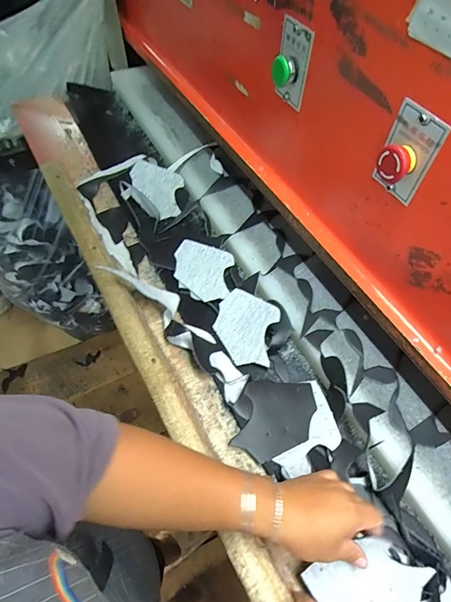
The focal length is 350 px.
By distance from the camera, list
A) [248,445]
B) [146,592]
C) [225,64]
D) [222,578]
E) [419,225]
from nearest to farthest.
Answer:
1. [419,225]
2. [248,445]
3. [146,592]
4. [225,64]
5. [222,578]

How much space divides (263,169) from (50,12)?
610 mm

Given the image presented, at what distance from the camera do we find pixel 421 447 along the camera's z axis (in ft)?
1.399

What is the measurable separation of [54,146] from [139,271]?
1.398 feet

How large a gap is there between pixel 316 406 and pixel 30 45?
103.1 cm

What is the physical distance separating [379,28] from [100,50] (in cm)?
76.8

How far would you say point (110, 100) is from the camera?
0.880 m

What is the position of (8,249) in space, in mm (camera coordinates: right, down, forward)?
(-623, -144, 1065)

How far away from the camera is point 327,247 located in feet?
1.735

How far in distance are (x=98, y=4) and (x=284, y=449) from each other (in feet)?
3.222

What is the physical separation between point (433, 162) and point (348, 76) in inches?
5.71

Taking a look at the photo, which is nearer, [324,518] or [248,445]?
[324,518]

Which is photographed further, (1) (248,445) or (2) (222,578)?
(2) (222,578)

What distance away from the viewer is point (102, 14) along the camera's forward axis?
33.48 inches

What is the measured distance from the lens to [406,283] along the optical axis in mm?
436

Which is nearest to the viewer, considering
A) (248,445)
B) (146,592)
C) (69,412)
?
(69,412)

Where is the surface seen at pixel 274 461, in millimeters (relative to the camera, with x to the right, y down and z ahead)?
(63, 205, 429)

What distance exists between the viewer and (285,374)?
1.713 ft

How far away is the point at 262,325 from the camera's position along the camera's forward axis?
1.775ft

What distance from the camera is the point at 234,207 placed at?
0.676 meters

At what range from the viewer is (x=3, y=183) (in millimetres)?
934

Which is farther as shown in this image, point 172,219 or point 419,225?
point 172,219

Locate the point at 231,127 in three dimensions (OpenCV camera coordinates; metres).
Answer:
(0.017, -0.370, 0.780)
